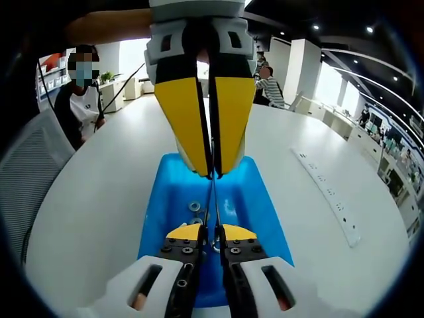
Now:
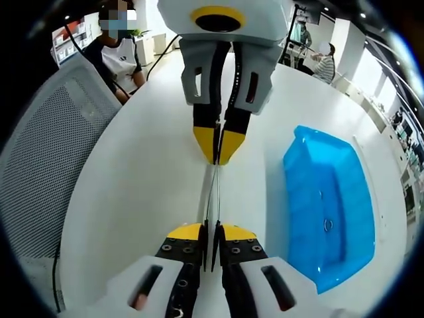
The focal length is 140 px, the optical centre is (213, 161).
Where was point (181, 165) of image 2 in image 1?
[95, 194]
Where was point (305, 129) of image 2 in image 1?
[172, 156]
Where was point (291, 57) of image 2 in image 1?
hidden
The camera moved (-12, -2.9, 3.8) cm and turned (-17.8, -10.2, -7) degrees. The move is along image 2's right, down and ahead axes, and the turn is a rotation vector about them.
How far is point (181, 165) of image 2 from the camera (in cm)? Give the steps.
Match in image 1: (95, 194)
Lens distortion: too large to triangulate
Depth ≈ 15.5 cm
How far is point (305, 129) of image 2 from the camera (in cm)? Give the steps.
Match in image 1: (172, 156)
Lens distortion: too large to triangulate
Depth ≈ 13.0 cm
